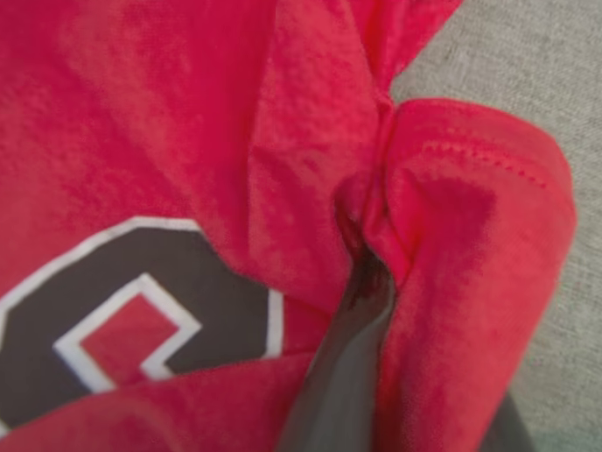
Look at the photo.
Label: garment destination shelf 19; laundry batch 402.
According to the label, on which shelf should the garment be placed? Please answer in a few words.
On shelf 19.

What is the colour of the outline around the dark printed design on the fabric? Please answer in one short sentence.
The outline is white.

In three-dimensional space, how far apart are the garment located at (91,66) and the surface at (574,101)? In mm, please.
125 millimetres.

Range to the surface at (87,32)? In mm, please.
114 millimetres.

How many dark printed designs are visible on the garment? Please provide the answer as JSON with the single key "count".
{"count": 1}

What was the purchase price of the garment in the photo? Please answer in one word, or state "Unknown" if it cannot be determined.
Unknown

